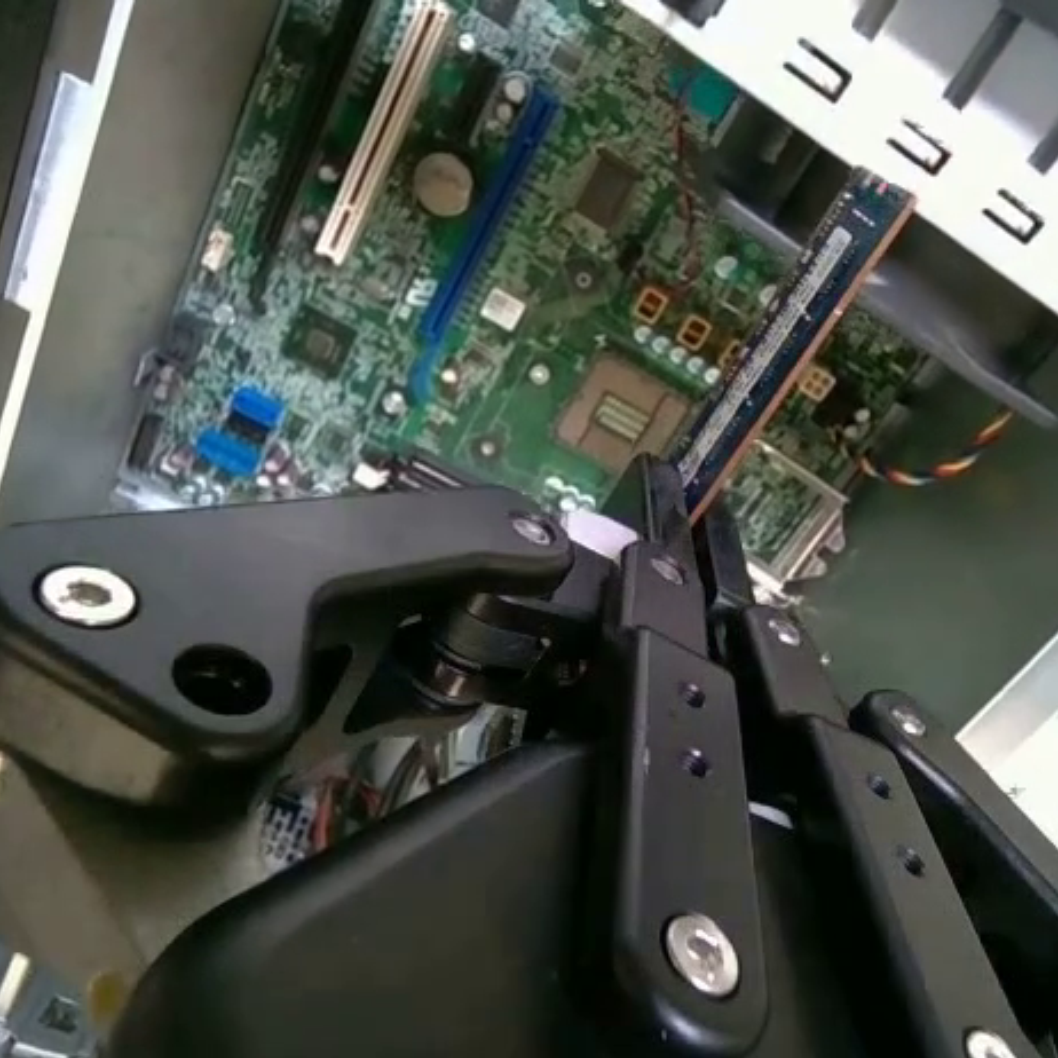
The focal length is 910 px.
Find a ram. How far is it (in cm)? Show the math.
Position in the image: (786, 335)
Edge pixels: (684, 488), (887, 183)
Size in the image = sqrt((887 - 684)^2 + (488 - 183)^2) = 366 px
Physical size ≈ 5.4 cm
Distance from the camera = focal length * physical size / size in the image = 910 * 5.4 / 366 = 13.4 cm
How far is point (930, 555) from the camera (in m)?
0.292
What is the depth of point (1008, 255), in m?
0.164
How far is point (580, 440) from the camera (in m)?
0.349
